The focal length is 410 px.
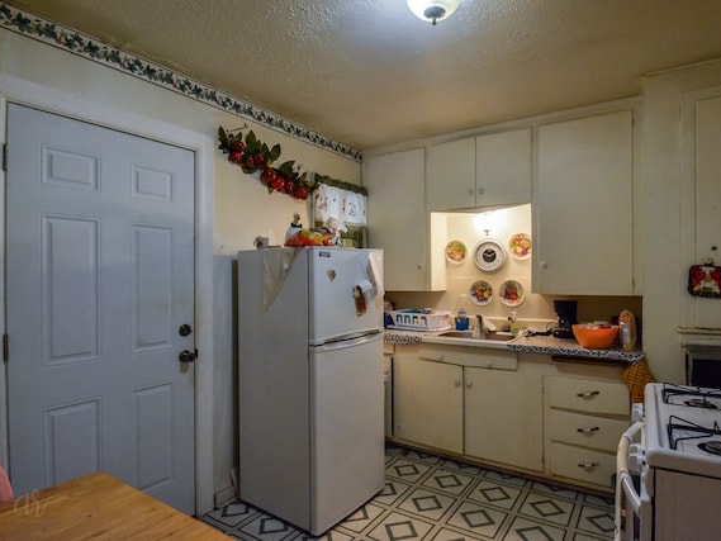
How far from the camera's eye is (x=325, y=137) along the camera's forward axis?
10.0ft

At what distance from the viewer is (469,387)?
2641mm

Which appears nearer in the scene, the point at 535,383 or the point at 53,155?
the point at 53,155

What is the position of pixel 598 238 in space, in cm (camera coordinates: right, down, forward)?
(145, -19, 244)

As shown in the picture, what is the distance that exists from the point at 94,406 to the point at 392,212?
2289mm

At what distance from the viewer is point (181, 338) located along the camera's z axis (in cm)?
216

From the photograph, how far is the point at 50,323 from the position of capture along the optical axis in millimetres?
1700

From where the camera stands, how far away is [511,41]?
1774 millimetres

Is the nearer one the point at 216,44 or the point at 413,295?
the point at 216,44

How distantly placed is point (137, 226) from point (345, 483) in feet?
5.44

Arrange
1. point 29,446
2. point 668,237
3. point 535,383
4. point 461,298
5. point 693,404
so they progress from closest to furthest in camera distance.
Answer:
point 693,404, point 29,446, point 668,237, point 535,383, point 461,298

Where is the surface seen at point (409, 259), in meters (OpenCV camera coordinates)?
(0.39, -0.09, 3.21)

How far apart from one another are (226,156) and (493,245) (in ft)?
6.59

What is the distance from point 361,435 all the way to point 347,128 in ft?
6.64

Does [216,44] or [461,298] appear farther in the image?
[461,298]

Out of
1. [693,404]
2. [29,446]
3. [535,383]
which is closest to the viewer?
[693,404]

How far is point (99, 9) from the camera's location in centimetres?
161

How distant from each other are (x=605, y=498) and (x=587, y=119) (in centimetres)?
223

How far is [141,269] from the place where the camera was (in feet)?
6.51

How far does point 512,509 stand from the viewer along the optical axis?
220 centimetres

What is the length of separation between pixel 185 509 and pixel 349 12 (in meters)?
2.47

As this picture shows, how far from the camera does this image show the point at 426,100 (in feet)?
7.95

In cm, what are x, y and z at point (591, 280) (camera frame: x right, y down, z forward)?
(142, 6, 247)
